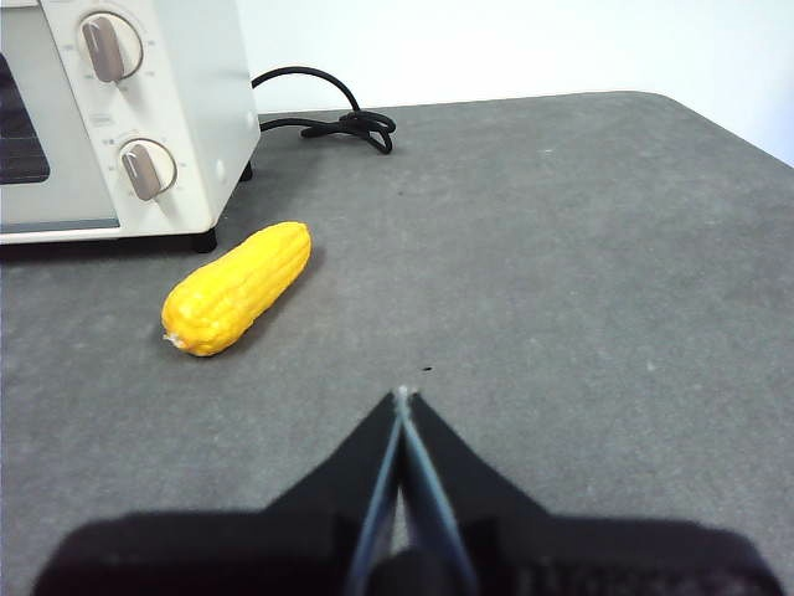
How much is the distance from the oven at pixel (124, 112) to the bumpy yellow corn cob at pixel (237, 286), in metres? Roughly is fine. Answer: 0.13 metres.
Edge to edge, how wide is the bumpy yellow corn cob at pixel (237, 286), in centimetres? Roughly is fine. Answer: 4 centimetres.
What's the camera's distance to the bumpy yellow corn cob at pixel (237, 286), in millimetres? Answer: 328 millimetres.
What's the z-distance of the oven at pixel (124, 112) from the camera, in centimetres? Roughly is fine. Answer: 35 centimetres.
